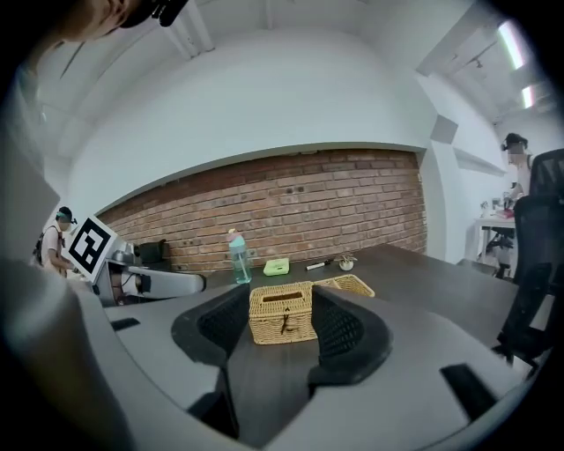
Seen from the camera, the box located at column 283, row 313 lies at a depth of 0.25m.
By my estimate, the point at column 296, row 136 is 0.66m from the camera.
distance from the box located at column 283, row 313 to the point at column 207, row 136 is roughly 0.94m
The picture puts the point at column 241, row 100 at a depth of 0.66m.
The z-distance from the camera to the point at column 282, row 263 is 0.73m.
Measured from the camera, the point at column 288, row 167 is 0.80m away.
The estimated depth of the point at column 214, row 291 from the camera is 0.07m.
